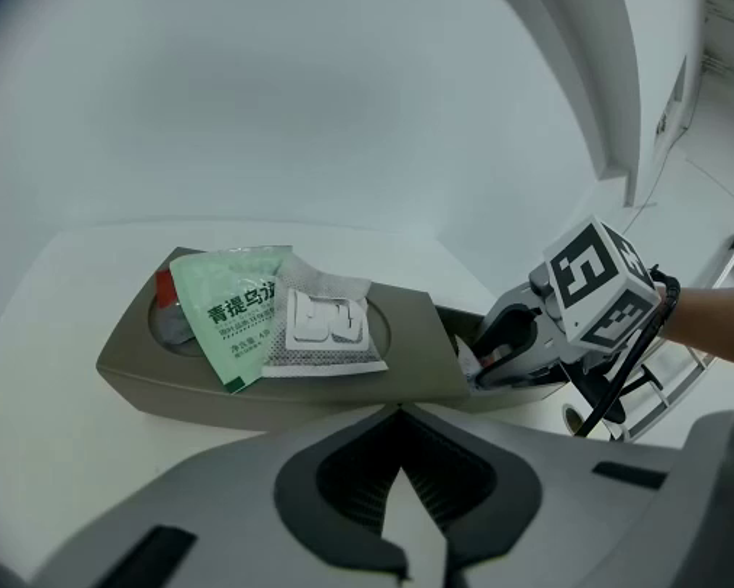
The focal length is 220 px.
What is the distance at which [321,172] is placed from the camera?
34.8cm

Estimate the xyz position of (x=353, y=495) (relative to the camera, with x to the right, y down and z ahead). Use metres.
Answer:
(-0.007, 0.072, 0.062)

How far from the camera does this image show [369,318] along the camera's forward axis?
0.174m

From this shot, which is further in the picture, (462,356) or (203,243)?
(203,243)

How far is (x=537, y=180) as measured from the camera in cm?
54.9

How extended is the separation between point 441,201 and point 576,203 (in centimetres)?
92.2

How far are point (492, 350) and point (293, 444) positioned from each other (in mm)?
254

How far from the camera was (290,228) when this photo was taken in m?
0.371

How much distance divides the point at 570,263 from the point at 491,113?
44.6cm

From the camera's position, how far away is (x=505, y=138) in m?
0.408

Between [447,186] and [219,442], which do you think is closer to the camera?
[219,442]

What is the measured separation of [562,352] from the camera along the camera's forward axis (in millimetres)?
139

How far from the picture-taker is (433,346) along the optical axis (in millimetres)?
169

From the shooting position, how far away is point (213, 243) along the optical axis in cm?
28.2

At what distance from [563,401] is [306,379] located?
1.326ft

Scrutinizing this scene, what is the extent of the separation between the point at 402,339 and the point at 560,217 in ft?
3.759

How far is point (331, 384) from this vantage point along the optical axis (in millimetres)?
123

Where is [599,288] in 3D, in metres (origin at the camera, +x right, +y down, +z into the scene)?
(0.156, -0.005, 0.100)

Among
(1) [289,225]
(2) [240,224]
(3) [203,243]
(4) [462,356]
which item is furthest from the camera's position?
(1) [289,225]

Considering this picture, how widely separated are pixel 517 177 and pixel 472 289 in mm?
414

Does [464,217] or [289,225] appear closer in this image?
[289,225]

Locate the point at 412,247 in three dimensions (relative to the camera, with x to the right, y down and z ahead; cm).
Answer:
(10.0, -10.4, 47.1)

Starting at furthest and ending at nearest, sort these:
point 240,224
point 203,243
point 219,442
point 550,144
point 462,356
point 550,144
point 240,224
point 203,243
point 462,356
point 219,442
